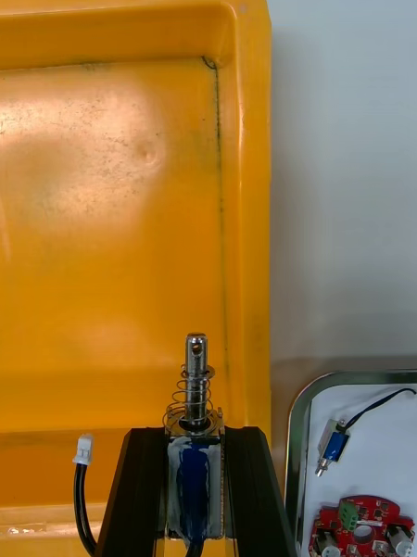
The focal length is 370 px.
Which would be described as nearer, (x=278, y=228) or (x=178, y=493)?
(x=178, y=493)

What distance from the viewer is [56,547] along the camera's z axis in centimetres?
33.6

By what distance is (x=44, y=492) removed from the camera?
0.25 m

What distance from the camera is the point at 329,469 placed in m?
0.32

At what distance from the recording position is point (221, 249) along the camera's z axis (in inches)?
10.14

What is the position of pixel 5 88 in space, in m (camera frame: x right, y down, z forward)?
(-0.129, -0.121, 0.222)

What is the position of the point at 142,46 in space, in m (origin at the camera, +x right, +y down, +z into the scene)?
(-0.037, -0.131, 0.198)

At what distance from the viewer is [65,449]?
28.4 cm

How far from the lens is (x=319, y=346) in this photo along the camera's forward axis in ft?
0.93

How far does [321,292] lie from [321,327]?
2.8cm

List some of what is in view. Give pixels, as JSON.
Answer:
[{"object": "white plug", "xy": [83, 449]}]

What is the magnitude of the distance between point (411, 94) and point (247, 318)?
0.599 feet

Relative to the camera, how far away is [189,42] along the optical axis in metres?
0.20

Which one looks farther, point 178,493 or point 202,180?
point 202,180

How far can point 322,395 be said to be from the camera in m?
0.29

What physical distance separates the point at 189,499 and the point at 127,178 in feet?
0.65

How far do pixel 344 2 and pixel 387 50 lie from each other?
0.131ft
